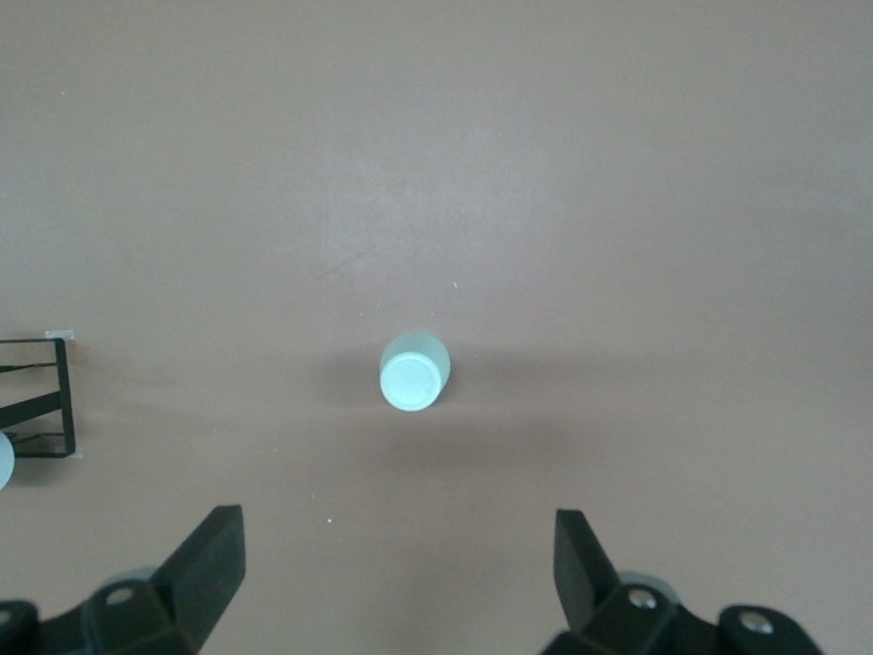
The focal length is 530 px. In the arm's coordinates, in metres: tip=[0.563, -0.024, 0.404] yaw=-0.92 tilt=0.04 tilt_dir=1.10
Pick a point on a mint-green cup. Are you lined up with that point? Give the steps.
Mint-green cup: at (416, 365)
Spot straight below the gripper: (430, 365)
Error right in the image ≈ -0.012 m
Error up in the image ≈ 0.000 m
Image right, in the arm's axes = (cos(yaw), sin(yaw)) = (cos(-0.92), sin(-0.92)) = (0.606, -0.796)
Image up, in the arm's axes = (-sin(yaw), cos(yaw)) = (0.796, 0.606)
Move = error right * image right + error up * image up = -0.012 * (0.606, -0.796) + 0.000 * (0.796, 0.606) = (-0.007, 0.010) m
Target = tip + move = (0.563, -0.024) + (-0.007, 0.010) = (0.556, -0.014) m
Distance to move = sqrt((-0.007)^2 + 0.010^2) = 0.012 m
Lined up (within 0.02 m)? 0.012 < 0.02, so yes
